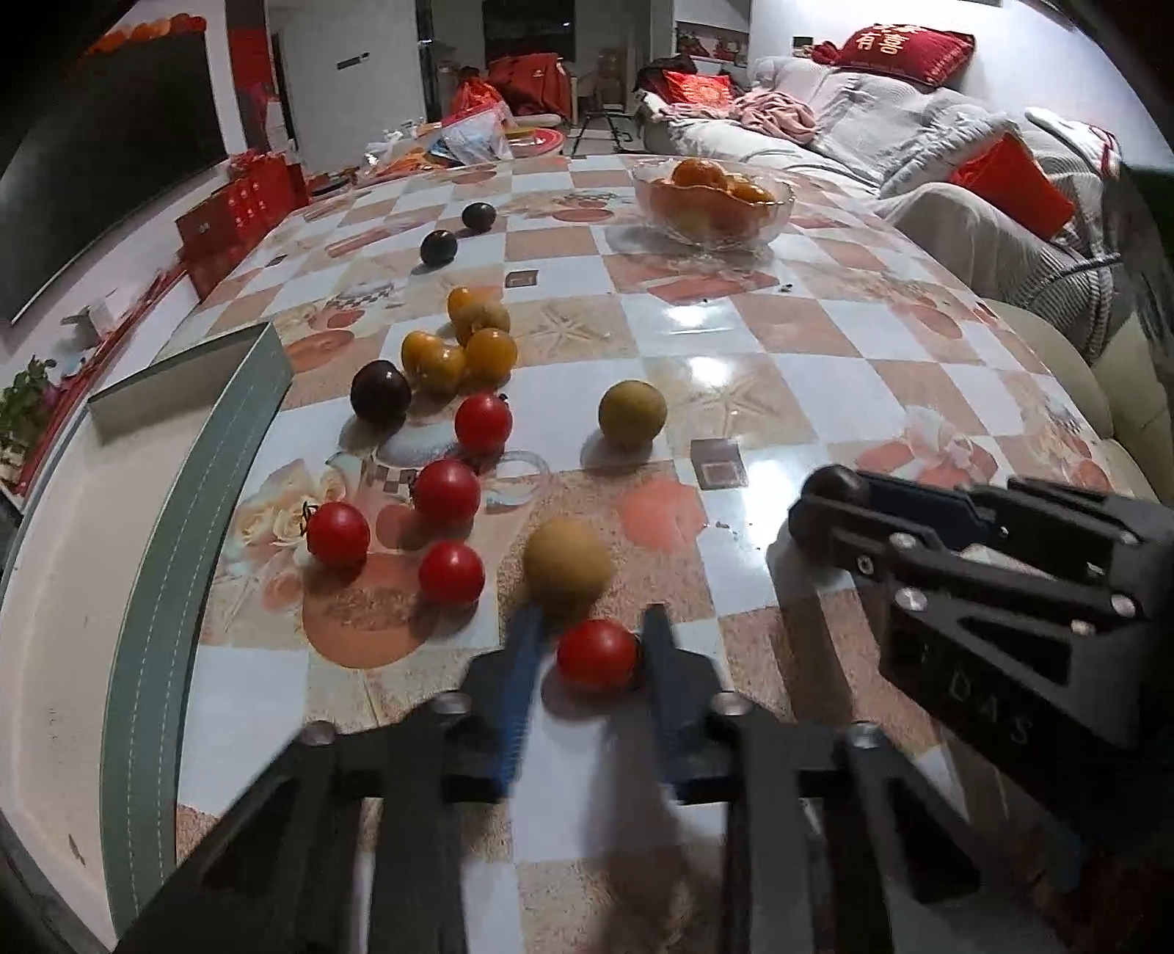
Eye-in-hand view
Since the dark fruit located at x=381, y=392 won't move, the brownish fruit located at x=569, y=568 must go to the left in the image to meet it.
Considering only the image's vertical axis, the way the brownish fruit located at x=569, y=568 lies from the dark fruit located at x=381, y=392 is down.
